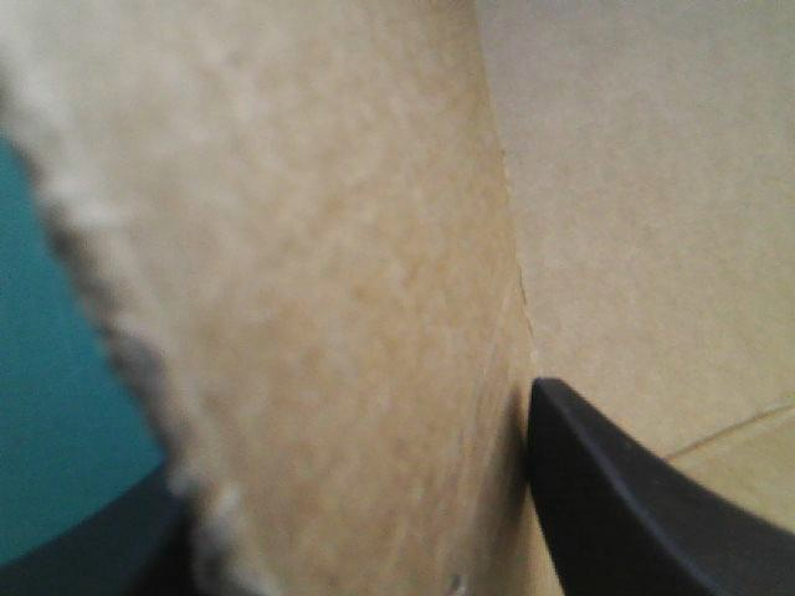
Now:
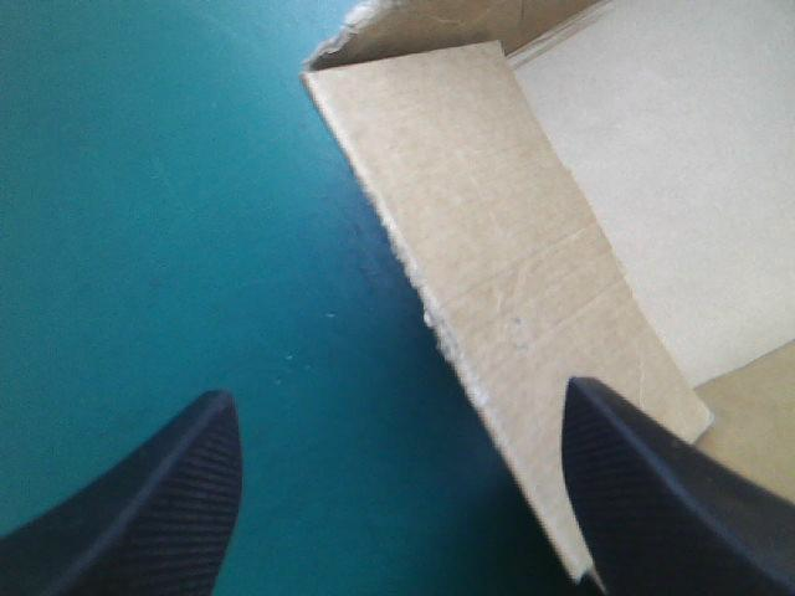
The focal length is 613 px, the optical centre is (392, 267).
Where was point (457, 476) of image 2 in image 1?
out of view
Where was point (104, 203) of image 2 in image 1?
out of view
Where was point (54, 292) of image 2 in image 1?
out of view
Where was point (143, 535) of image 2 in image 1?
on the gripper
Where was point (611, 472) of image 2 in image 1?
on the gripper
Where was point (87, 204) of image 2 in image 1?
out of view
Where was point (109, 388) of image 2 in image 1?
out of view
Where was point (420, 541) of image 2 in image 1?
out of view
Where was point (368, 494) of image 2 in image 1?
out of view
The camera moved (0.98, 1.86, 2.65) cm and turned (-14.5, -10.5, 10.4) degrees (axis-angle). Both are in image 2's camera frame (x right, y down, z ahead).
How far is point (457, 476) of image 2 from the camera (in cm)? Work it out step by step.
Match in image 1: out of view, so can't triangulate
Depth by eye ≈ 28.6 cm
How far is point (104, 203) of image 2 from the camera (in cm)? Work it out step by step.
Match in image 1: out of view, so can't triangulate
Depth by eye ≈ 31.1 cm
